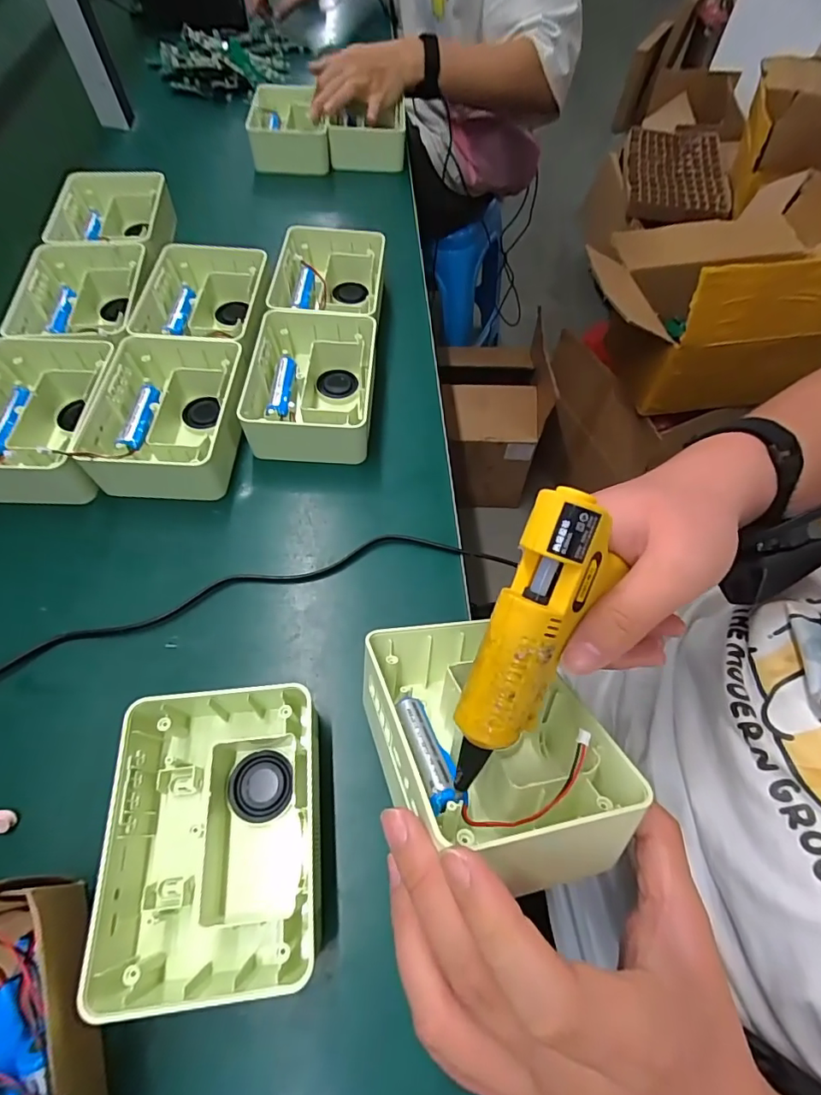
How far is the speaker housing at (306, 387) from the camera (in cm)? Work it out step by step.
Endpoints: (306, 311), (306, 463)
Physical size ≈ 13.7 cm
Size in the image = 463 − 311 = 152 px
Focal length ≈ 490 px
Distance = focal length × physical size / size in the image = 490 × 13.7 / 152 = 44.2 cm
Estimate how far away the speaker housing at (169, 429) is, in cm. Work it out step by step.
Endpoints: (75, 438), (240, 438)
Physical size ≈ 14.1 cm
Size in the image = 240 − 75 = 165 px
Distance = focal length × physical size / size in the image = 490 × 14.1 / 165 = 41.9 cm
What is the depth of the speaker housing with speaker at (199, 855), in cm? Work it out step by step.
Endpoints: (197, 692), (197, 1009)
Physical size ≈ 17.6 cm
Size in the image = 1009 − 692 = 317 px
Distance = focal length × physical size / size in the image = 490 × 17.6 / 317 = 27.2 cm
